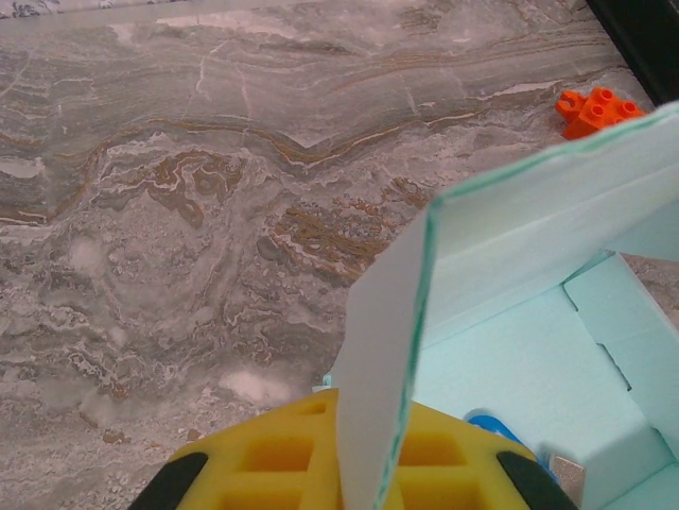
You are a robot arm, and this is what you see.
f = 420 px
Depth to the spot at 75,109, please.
~24.6 centimetres.
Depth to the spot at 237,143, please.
~24.8 centimetres.
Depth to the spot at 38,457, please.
~17.6 centimetres.
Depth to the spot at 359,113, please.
~26.7 centimetres.
